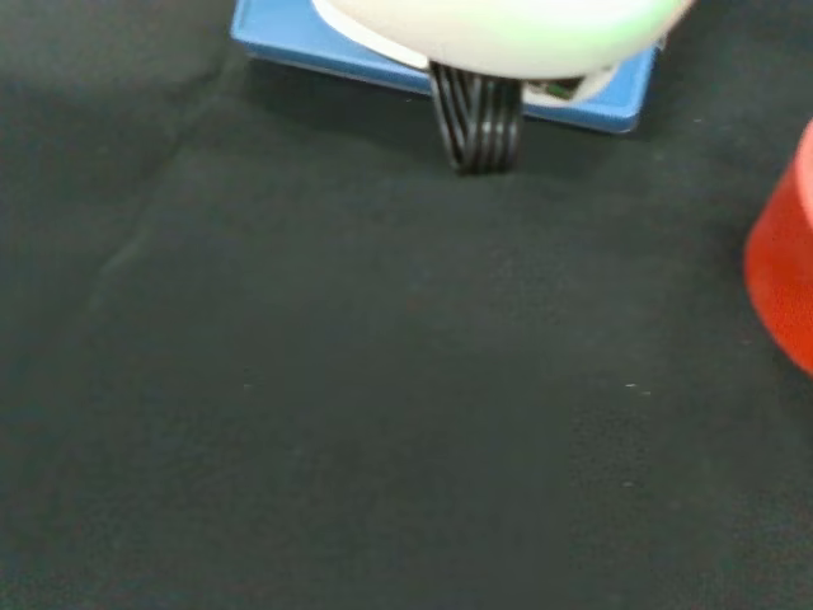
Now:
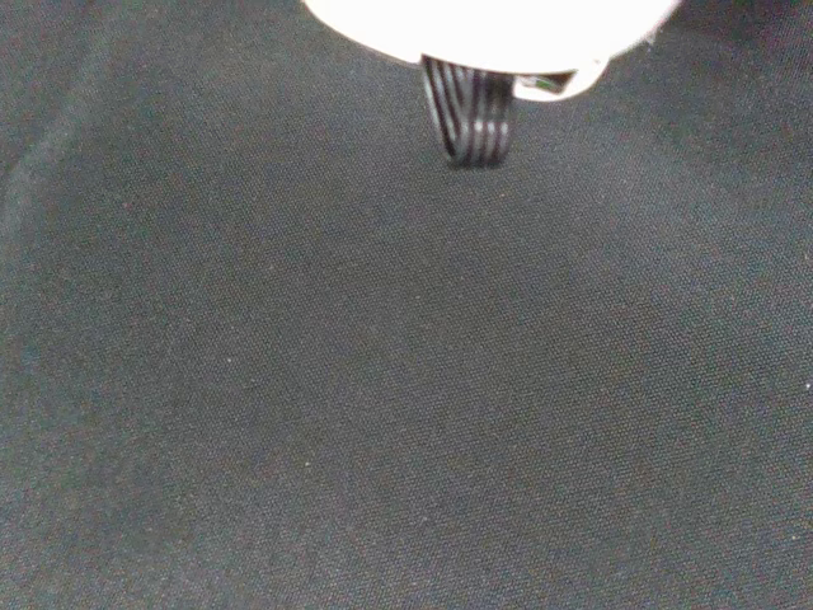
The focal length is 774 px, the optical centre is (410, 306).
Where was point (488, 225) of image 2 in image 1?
[417, 290]
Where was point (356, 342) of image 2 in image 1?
[329, 367]
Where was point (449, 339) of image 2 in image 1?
[391, 363]
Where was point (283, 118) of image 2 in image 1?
[280, 229]
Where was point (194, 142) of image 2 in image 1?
[221, 246]
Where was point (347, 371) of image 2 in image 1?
[323, 386]
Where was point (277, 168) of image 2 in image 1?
[276, 260]
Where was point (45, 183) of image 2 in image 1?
[119, 275]
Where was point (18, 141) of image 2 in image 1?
[101, 249]
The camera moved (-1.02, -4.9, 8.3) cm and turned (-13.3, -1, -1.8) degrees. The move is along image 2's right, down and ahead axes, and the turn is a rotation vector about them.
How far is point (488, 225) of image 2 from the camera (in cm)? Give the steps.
Match in image 1: (417, 290)
Lens distortion: small
Without the rotation = (417, 290) rotated by (13.3, 1, 1.8) degrees = (434, 107)
Parallax in y = 107 - 225 = -118 px
Pixels from centre = 107 - 306 = -199 px
Depth = (focal length * move down - pixels from centre * move ahead) / parallax = (774 * (-4.9) - (-199) * 8.3) / (-118) = (-3792.6 - (-1651.7)) / (-118) = -2140.9 / (-118) = 18.1 cm
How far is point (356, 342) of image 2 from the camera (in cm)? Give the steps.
Match in image 1: (329, 367)
Lens distortion: small
Without the rotation = (329, 367) rotated by (13.3, 1, 1.8) degrees = (343, 184)
Parallax in y = 184 - 342 = -158 px
Pixels from centre = 184 - 306 = -122 px
Depth = (focal length * move down - pixels from centre * move ahead) / parallax = (774 * (-4.9) - (-122) * 8.3) / (-158) = (-3792.6 - (-1012.6)) / (-158) = -2780 / (-158) = 17.6 cm
